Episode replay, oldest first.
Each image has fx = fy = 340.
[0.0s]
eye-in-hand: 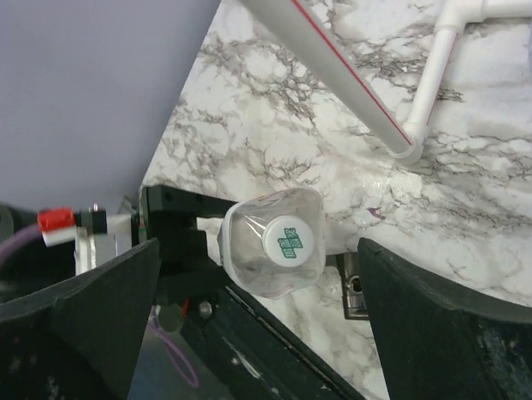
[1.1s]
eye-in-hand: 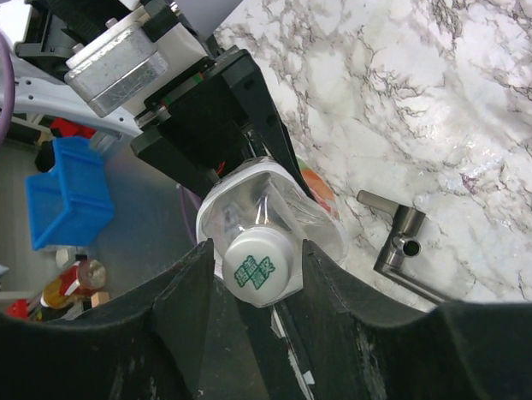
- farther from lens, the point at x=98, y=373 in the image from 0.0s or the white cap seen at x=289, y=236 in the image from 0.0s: The white cap seen at x=289, y=236 in the image from 0.0s
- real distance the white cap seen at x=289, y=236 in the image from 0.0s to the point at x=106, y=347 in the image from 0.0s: 115 mm
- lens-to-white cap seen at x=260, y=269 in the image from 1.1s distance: 134 mm
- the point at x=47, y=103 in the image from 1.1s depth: 431 mm
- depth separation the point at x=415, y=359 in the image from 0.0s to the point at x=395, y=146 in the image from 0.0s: 276 mm
